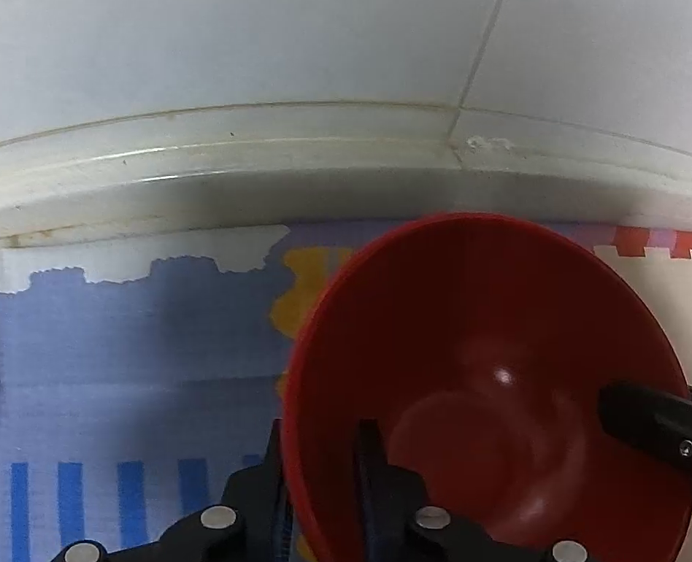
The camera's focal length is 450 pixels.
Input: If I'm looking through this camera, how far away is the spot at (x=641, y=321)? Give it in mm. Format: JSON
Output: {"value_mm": 115}
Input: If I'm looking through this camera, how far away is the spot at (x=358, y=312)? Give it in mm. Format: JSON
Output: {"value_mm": 114}
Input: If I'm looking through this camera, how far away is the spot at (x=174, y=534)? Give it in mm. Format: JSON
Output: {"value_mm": 65}
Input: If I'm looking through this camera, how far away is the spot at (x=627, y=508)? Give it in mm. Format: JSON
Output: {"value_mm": 102}
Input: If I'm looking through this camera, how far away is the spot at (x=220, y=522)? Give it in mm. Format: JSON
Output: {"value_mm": 69}
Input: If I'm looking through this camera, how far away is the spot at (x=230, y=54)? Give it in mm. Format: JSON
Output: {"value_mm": 120}
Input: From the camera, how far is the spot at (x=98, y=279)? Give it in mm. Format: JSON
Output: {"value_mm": 143}
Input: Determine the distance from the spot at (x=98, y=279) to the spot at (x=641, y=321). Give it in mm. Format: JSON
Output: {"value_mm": 181}
